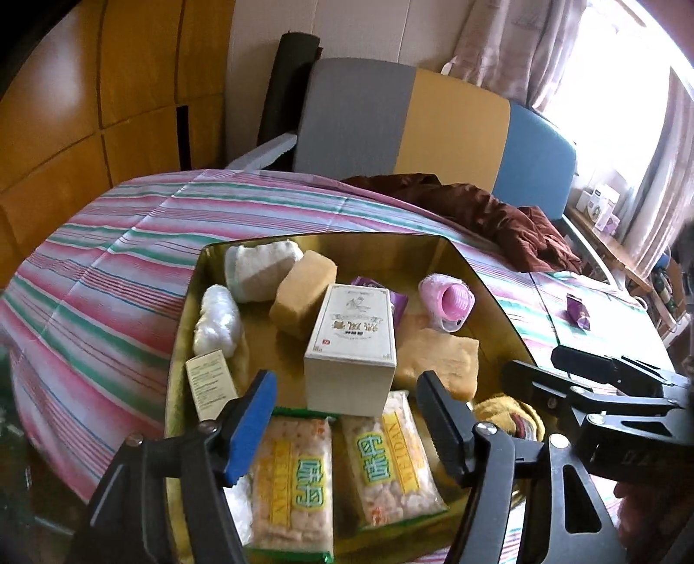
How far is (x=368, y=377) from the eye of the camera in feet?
0.483

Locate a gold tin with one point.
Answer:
[486, 286]

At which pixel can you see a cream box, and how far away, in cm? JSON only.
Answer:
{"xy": [351, 343], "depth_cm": 15.7}

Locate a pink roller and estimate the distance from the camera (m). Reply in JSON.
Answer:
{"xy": [447, 300], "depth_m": 0.218}

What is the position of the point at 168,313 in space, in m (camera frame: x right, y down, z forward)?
(-0.187, 0.011, 0.237)

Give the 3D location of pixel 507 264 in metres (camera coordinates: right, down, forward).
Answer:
(0.277, -0.066, 0.389)

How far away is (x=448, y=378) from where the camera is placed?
189 millimetres

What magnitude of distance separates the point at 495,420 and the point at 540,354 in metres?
0.183

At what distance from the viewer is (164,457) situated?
6.1 centimetres

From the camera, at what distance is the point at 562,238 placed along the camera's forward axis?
60.7 cm

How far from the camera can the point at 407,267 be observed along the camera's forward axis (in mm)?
321

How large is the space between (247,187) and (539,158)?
104.2cm

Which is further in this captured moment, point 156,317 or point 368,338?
point 156,317

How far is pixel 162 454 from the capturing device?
0.201 feet

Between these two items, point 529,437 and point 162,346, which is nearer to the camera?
point 529,437

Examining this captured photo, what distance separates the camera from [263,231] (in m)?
0.353

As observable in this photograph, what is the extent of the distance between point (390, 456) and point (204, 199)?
1.579 feet

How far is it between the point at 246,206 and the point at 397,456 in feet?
1.342

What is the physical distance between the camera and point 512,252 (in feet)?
1.263

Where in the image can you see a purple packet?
[579,310]
